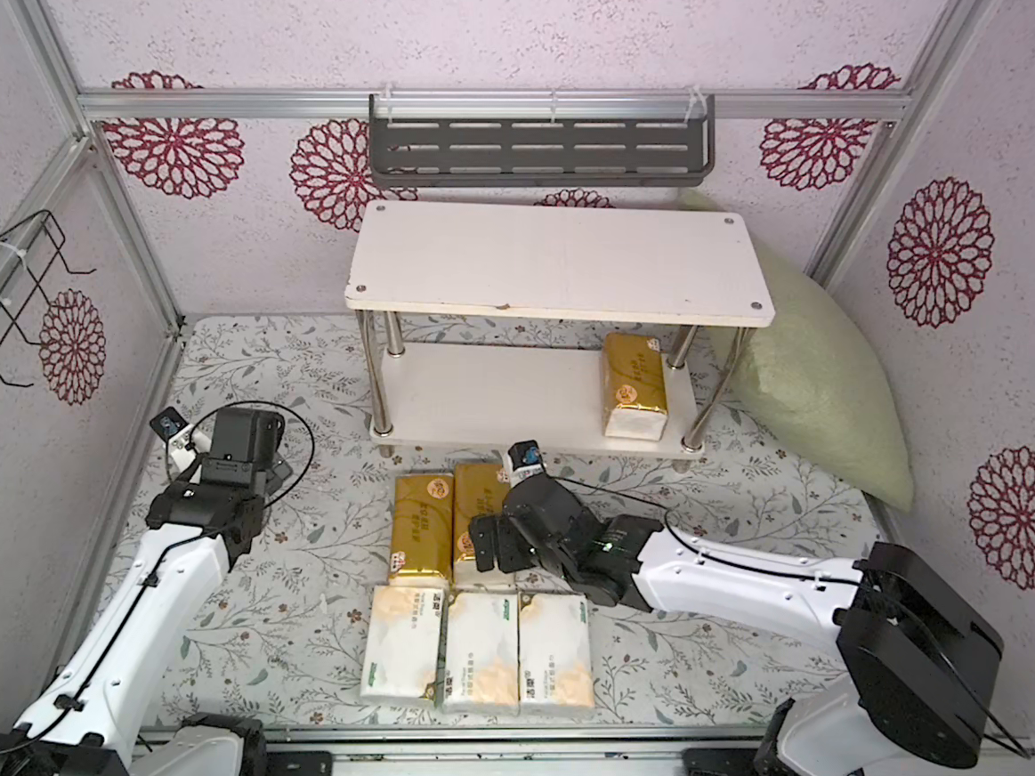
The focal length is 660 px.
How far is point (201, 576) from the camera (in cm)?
52.5
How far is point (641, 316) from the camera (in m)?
0.767
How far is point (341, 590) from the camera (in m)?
0.911
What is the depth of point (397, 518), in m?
0.904
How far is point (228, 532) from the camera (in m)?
0.558
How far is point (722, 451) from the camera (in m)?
1.057
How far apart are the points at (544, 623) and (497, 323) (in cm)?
57.8
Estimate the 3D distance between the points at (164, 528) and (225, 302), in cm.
78.6
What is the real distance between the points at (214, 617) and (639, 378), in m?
0.677
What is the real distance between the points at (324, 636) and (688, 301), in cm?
62.4
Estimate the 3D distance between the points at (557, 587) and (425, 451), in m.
0.294
